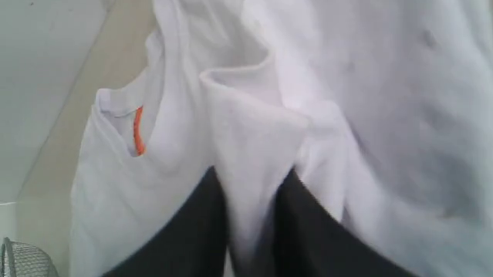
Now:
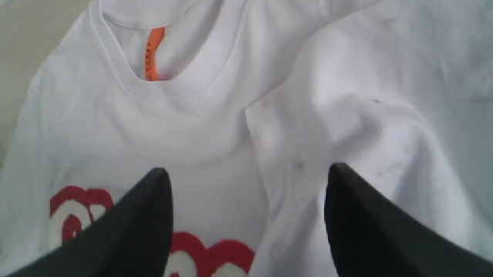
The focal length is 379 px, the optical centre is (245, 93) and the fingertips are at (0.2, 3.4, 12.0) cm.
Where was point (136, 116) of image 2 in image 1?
[138, 192]
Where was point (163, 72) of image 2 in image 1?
[146, 144]
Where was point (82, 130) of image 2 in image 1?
[107, 222]
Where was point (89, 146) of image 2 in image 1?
[113, 235]
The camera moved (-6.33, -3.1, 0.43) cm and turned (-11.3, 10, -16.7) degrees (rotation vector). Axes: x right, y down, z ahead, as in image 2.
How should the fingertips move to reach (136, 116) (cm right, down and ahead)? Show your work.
Same point in image 1: (138, 192)
Lens distortion: small
Corrected for the turn = (138, 192) rotated by (11.3, -10, 16.7) degrees = (52, 74)
Disparity in x = 52 - 136 = -84 px
Pixels from centre = 52 - 245 = -193 px
Depth = (focal length * move right - pixels from centre * move ahead) / disparity = (379 * (-6.33) - (-193) * 0.43) / (-84) = (-2399.07 - (-82.99)) / (-84) = -2316.08 / (-84) = 27.6 cm
Right of the camera = (x - centre x) * depth / focal length = (136 - 245) * 27.6 / 379 = -7.9 cm
Down from the camera = (y - centre y) * depth / focal length = (116 - 93) * 27.6 / 379 = 1.7 cm
Offset = (right, down, depth) - fingertips = (-7.9, 1.7, 27.6) - (0.2, 3.4, 12.0) = (-8.1, -1.7, 15.6) cm
Between the fingers? no
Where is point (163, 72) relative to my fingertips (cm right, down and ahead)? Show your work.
Same point in image 1: (146, 144)
Lens distortion: small
Corrected for the turn = (146, 144) rotated by (11.3, -10, 16.7) degrees = (72, 28)
Disparity in x = 72 - 163 = -91 px
Pixels from centre = 72 - 245 = -173 px
Depth = (focal length * move right - pixels from centre * move ahead) / disparity = (379 * (-6.33) - (-173) * 0.43) / (-91) = (-2399.07 - (-74.39)) / (-91) = -2324.68 / (-91) = 25.5 cm
Right of the camera = (x - centre x) * depth / focal length = (163 - 245) * 25.5 / 379 = -5.5 cm
Down from the camera = (y - centre y) * depth / focal length = (72 - 93) * 25.5 / 379 = -1.4 cm
Offset = (right, down, depth) - fingertips = (-5.5, -1.4, 25.5) - (0.2, 3.4, 12.0) = (-5.7, -4.8, 13.5) cm
Between the fingers? no
